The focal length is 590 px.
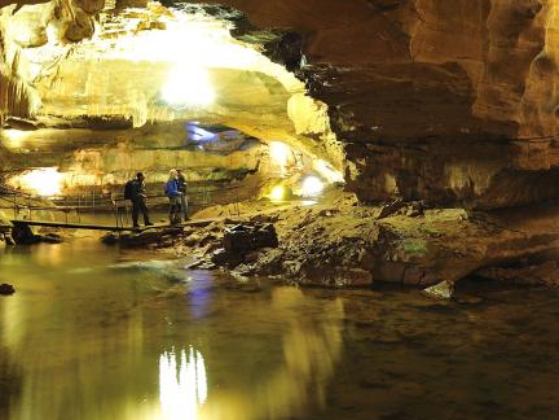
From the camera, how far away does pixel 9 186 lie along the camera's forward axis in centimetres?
2297

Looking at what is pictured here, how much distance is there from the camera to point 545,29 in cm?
878

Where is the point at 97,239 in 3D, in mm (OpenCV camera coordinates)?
(-4882, 746, 16118)

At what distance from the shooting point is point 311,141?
16.1m

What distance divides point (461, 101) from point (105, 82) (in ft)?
31.8

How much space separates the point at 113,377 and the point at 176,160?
1845 centimetres

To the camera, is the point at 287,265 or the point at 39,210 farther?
the point at 39,210

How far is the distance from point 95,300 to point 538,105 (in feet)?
25.1

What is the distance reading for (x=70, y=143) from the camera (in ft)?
66.9

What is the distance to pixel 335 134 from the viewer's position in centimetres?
1096

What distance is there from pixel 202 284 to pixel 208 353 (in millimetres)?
3751

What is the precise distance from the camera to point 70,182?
23.7m

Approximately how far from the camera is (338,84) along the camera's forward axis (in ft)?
28.8

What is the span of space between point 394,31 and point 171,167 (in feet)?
56.0

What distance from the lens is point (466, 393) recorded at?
482cm

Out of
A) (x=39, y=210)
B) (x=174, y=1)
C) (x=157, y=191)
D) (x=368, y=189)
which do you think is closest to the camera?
(x=174, y=1)

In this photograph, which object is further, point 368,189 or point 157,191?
point 157,191

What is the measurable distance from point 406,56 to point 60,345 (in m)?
5.40

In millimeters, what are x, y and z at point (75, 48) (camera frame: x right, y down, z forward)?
(-4343, -3470, 12510)

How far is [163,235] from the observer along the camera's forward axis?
47.6ft

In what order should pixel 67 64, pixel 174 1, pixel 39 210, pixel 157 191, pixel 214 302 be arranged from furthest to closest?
pixel 157 191
pixel 39 210
pixel 67 64
pixel 214 302
pixel 174 1

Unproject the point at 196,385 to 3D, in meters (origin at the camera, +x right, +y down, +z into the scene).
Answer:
(-0.70, 1.48, 5.15)

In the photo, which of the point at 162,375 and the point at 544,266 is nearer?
the point at 162,375
